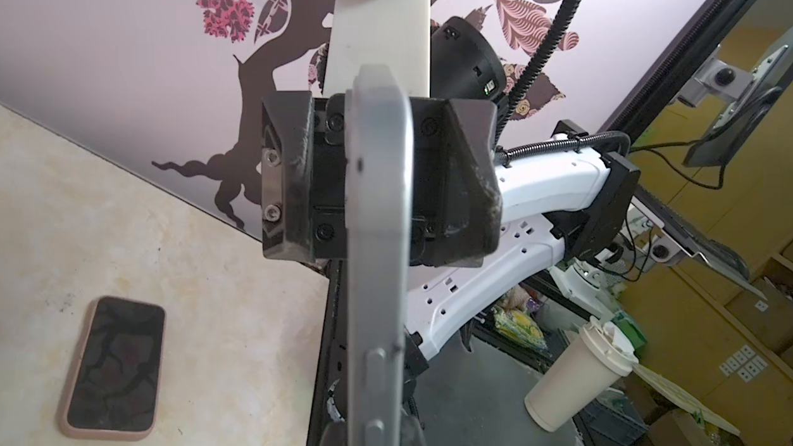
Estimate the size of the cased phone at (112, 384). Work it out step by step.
Physical size ≈ 14.2 cm
Endpoints: (105, 438), (124, 299)
Size in the image = sqrt((124 - 105)^2 + (438 - 299)^2) = 140 px
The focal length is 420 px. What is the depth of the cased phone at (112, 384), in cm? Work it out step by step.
Depth = focal length * physical size / size in the image = 420 * 14.2 / 140 = 42.6 cm
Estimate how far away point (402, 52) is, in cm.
16.9
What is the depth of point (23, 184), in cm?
53.7
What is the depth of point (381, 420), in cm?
6.4
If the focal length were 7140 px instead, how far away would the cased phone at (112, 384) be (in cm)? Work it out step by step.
Depth = focal length * physical size / size in the image = 7140 * 14.2 / 140 = 724.2 cm
